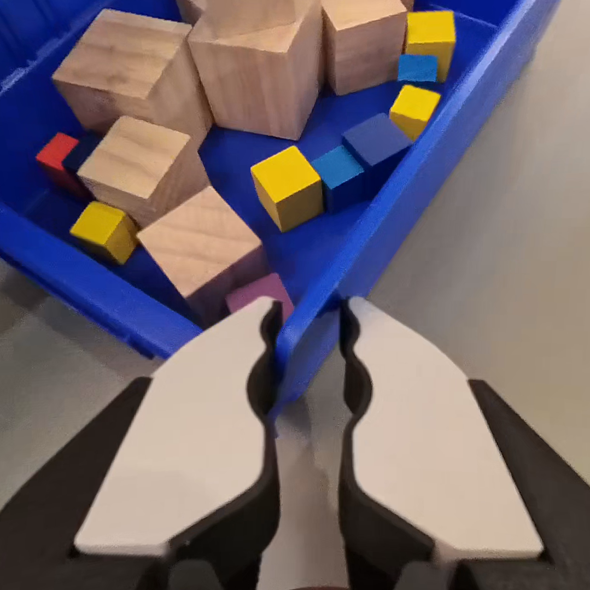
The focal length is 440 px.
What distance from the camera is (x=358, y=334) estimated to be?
0.11 metres

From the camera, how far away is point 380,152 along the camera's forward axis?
214mm

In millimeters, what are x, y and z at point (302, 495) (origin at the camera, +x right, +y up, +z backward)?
(3, -83, -173)

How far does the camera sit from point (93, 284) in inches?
6.62

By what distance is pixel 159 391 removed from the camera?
0.09 meters

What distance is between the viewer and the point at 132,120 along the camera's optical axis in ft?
0.72

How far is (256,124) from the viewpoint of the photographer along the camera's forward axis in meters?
0.25

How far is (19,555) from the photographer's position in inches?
2.33

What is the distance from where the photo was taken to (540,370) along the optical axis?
0.19m

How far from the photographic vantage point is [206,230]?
0.19 m
